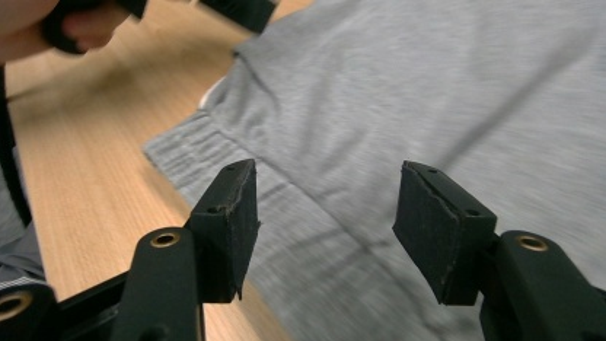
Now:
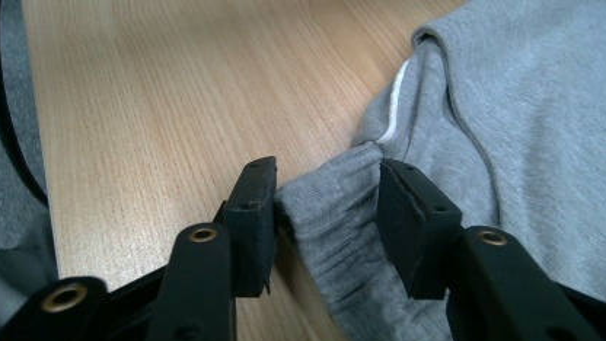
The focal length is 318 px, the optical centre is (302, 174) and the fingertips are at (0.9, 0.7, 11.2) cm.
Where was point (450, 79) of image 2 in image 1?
[254, 70]
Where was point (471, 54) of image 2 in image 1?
[268, 53]
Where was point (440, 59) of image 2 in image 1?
[242, 62]
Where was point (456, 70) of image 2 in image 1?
[257, 64]
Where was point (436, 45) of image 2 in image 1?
[240, 57]
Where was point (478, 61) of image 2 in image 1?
[277, 55]
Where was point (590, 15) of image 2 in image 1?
[371, 3]
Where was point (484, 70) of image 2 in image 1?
[285, 57]
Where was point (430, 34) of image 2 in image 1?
[236, 52]
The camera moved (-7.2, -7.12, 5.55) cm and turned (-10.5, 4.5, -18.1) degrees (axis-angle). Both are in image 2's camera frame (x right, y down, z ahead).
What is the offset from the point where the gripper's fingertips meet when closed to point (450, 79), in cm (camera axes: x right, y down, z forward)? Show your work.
In image 1: (254, 70)
Lens distortion: small
Without the rotation = (254, 70) rotated by (10.5, -4.5, 18.1) degrees = (271, -16)
Disparity in x = 271 - 450 = -179 px
Pixels from centre = 271 - 302 = -31 px
Depth = (focal length * move right - pixels from centre * move ahead) / disparity = (318 * (-7.2) - (-31) * 5.55) / (-179) = (-2289.6 - (-172.05)) / (-179) = -2117.55 / (-179) = 11.8 cm
Right of the camera = (x - centre x) * depth / focal length = (450 - 302) * 11.8 / 318 = 5.5 cm
Down from the camera = (y - centre y) * depth / focal length = (79 - 174) * 11.8 / 318 = -3.5 cm
From the fingertips = (right, down, depth) - fingertips = (5.5, -3.5, 11.8) - (0.9, 0.7, 11.2) = (4.6, -4.2, 0.6) cm
Between the fingers? no
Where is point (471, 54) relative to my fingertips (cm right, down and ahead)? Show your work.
In image 1: (268, 53)
Lens distortion: small
Without the rotation = (268, 53) rotated by (10.5, -4.5, 18.1) degrees = (292, -29)
Disparity in x = 292 - 471 = -179 px
Pixels from centre = 292 - 302 = -10 px
Depth = (focal length * move right - pixels from centre * move ahead) / disparity = (318 * (-7.2) - (-10) * 5.55) / (-179) = (-2289.6 - (-55.5)) / (-179) = -2234.1 / (-179) = 12.5 cm
Right of the camera = (x - centre x) * depth / focal length = (471 - 302) * 12.5 / 318 = 6.6 cm
Down from the camera = (y - centre y) * depth / focal length = (54 - 174) * 12.5 / 318 = -4.7 cm
From the fingertips = (right, down, depth) - fingertips = (6.6, -4.7, 12.5) - (0.9, 0.7, 11.2) = (5.7, -5.4, 1.3) cm
Between the fingers? no
